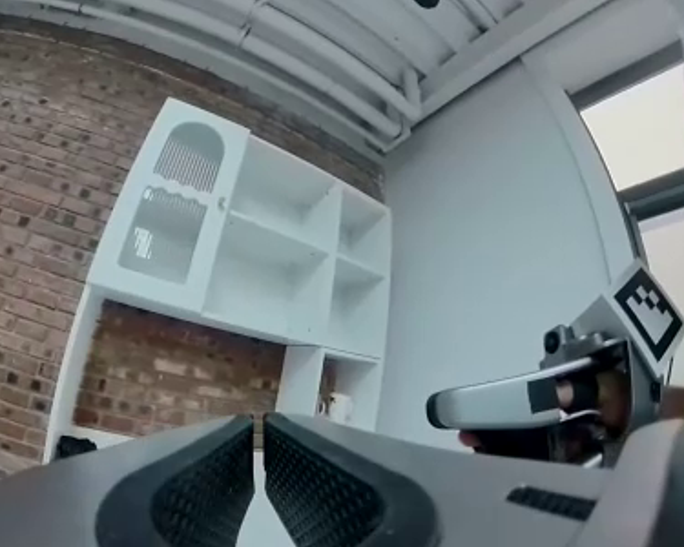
Please report the distance between the lens and pixel (438, 281).
a. 0.34 meters
b. 0.69 meters
c. 1.39 meters

c

depth of the door at (172, 206)
a. 0.64 meters
b. 0.41 meters

a

i need the depth for pixel (86, 369)
a. 1.15 meters
b. 0.61 meters

b

Pixel (438, 281) is how far from the door at (172, 206)?
a. 1.21 meters
b. 0.59 meters
c. 0.14 meters
d. 0.29 meters

a

I want to know how far pixel (312, 59) is from the camera.
a. 2.33 meters
b. 1.24 meters
c. 4.39 meters

b

How far does the camera sit from pixel (300, 274)?
a. 0.55 meters
b. 1.09 meters

b

nearer the camera? pixel (303, 106) or pixel (491, 206)
a. pixel (491, 206)
b. pixel (303, 106)

a

